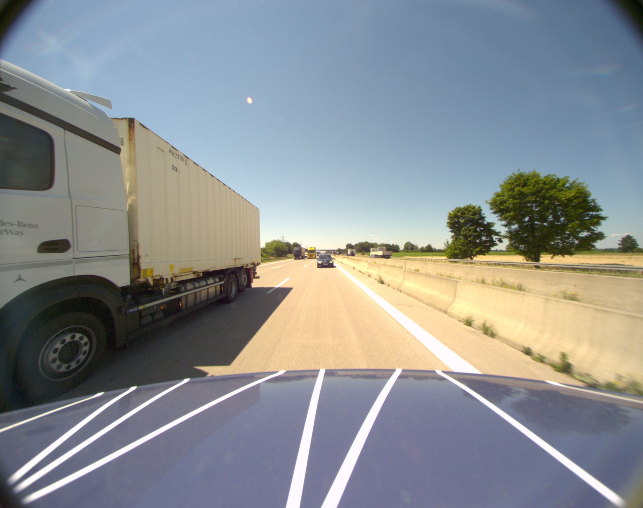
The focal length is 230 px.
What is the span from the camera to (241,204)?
8.65 m

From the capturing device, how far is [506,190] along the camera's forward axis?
94.2 ft

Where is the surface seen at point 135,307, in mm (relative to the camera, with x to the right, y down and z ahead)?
(-3156, 864, 3807)

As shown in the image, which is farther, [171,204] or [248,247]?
[248,247]

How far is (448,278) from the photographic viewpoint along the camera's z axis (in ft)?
30.9

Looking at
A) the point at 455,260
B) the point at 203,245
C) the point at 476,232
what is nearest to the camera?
the point at 203,245

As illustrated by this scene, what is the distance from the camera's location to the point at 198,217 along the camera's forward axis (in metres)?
5.58

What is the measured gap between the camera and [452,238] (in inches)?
1700

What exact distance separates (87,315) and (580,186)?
3854 cm

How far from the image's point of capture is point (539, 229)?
25.2m

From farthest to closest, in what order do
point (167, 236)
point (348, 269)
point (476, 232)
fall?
point (476, 232)
point (348, 269)
point (167, 236)

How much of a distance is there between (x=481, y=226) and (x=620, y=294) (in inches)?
1578

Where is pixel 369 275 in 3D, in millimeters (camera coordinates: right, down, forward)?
(2980, 1225, 14312)

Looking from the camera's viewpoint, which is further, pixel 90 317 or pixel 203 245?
pixel 203 245

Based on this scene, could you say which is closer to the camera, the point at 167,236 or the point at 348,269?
the point at 167,236

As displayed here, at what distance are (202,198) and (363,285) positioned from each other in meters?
8.01

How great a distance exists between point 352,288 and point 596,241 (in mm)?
30251

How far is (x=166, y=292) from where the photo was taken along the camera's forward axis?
4.36m

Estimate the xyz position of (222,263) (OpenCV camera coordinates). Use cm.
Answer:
(-303, 20, 682)

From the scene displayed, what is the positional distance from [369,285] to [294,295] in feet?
12.9

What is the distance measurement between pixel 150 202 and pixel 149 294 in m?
1.91

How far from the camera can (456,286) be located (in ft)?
28.0

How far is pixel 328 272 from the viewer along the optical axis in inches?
741
